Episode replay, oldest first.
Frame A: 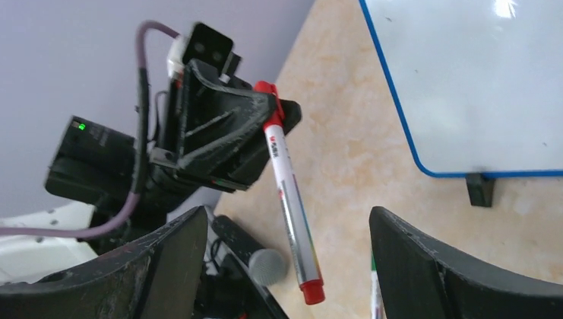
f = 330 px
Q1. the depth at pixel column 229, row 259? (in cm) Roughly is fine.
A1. 58

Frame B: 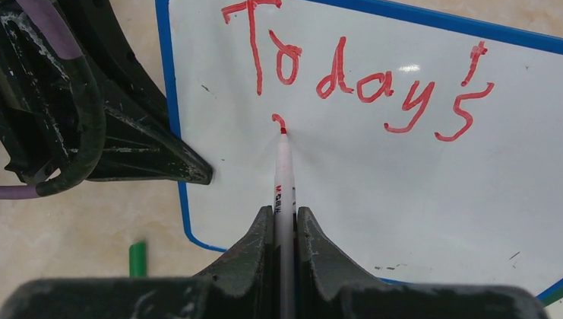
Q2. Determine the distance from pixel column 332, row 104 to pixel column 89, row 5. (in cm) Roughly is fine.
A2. 13

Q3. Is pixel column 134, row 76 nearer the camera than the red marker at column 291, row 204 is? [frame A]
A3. no

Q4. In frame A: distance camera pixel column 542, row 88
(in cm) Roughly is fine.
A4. 22

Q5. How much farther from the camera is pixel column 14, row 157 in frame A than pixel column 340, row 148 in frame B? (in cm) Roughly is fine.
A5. 41

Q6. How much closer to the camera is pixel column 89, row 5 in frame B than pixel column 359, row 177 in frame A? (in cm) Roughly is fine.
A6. 25

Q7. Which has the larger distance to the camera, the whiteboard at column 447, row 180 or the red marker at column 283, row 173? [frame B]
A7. whiteboard

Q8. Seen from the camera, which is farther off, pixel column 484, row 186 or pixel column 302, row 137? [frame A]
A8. pixel column 302, row 137

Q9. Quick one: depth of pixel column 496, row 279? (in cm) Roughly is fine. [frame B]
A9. 25

